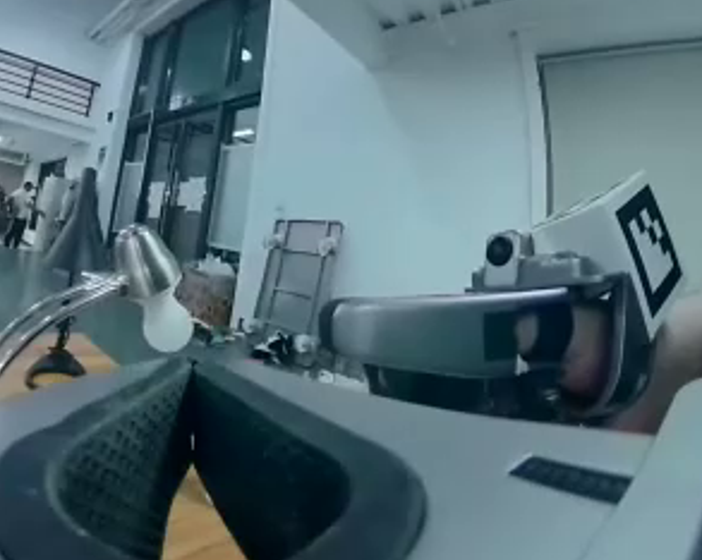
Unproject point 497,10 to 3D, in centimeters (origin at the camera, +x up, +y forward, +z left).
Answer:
(176.6, 227.5, -120.4)

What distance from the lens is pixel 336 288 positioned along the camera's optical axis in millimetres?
2895

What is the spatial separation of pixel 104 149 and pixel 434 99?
4759 mm

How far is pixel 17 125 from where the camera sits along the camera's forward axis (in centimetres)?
354.8

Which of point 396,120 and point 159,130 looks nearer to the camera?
point 396,120

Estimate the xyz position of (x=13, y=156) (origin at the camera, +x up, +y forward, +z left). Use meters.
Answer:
(1.786, 3.796, 5.248)

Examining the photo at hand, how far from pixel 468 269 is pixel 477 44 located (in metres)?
1.539

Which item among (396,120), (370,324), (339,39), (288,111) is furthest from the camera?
(288,111)

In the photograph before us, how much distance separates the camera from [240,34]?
3.639m

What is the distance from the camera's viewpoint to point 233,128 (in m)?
3.747

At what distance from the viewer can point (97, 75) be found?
14.191ft

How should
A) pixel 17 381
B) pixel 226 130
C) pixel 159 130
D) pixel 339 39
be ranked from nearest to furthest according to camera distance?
pixel 17 381
pixel 339 39
pixel 226 130
pixel 159 130

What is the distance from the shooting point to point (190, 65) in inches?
157.56

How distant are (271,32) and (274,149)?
49.86 inches

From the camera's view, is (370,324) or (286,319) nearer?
(370,324)

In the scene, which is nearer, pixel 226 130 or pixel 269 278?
pixel 269 278

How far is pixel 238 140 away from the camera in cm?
371.5

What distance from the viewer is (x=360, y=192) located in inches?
110.17

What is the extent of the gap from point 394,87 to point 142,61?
443.2 centimetres

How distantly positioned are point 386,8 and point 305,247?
192.9 cm

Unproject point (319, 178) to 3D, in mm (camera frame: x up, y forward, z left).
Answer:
(813, 2920, 222)

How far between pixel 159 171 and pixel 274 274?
2.665 metres

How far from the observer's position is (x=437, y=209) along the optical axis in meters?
2.600
